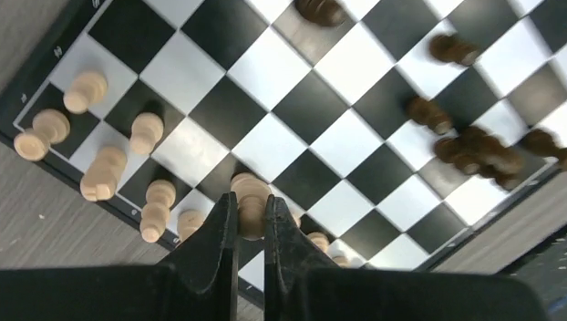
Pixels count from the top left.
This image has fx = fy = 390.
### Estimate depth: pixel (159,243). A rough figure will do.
Around 10 in

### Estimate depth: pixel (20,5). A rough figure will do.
Around 7 in

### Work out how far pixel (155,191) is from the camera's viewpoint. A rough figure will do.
Around 9 in

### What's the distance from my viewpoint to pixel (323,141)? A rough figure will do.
Around 9 in

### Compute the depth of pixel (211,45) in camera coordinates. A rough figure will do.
Around 8 in

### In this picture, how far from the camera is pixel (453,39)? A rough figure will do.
Around 8 in

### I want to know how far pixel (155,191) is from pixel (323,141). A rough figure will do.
Around 4 in

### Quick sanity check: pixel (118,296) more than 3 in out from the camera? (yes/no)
No

